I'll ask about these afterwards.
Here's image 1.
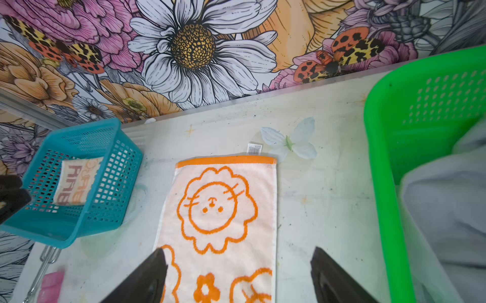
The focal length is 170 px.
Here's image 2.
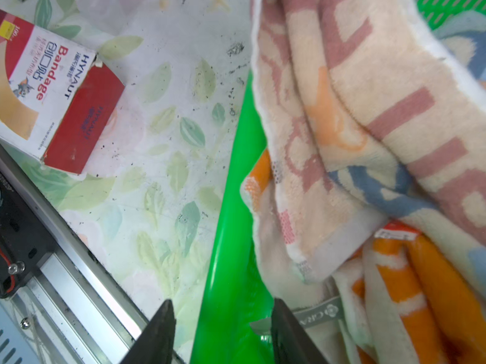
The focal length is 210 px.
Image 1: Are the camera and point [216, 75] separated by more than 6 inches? yep
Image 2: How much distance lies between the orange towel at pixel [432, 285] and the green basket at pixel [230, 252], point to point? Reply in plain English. It's about 3.8 inches.
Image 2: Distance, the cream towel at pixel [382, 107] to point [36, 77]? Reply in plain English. I'd say 10.7 inches.
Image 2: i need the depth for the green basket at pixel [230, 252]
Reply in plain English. Looks like 3.9 inches.
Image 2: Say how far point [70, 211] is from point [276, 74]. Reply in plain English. It comes to 9.0 inches.
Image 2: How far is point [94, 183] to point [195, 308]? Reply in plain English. 6.1 inches
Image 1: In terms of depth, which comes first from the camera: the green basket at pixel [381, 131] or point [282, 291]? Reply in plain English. Looks like the green basket at pixel [381, 131].
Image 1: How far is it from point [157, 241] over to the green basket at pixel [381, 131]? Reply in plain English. Roughly 16.4 inches.
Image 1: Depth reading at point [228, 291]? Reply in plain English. Approximately 10.8 inches.
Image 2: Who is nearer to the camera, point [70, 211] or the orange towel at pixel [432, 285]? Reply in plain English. That would be the orange towel at pixel [432, 285].
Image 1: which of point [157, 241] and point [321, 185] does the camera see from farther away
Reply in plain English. That's point [157, 241].
